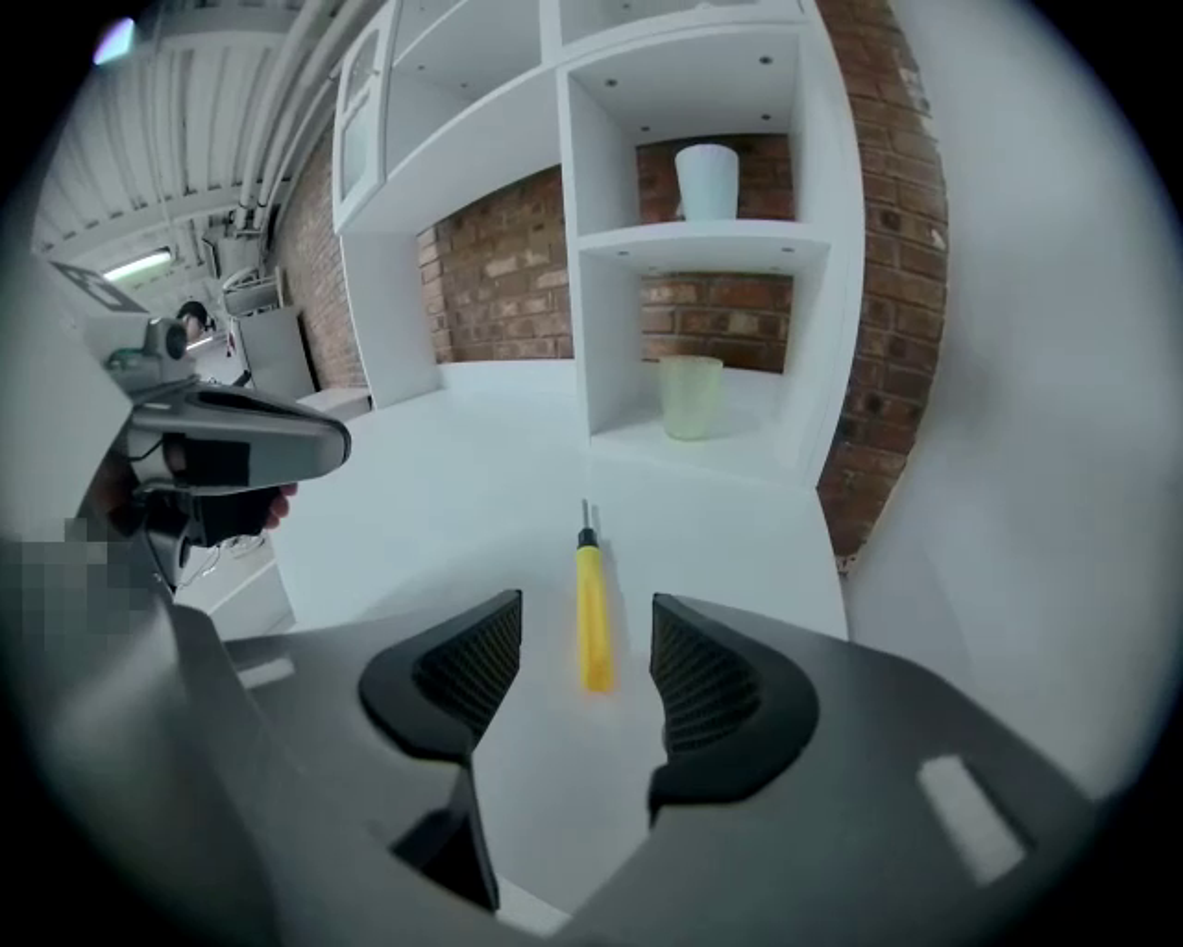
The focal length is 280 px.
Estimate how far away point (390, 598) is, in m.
0.180
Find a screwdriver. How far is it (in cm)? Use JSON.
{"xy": [594, 622], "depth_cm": 15.0}
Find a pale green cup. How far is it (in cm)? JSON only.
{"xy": [692, 396], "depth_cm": 32.4}
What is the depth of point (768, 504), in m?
0.255
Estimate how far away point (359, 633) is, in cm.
13.6
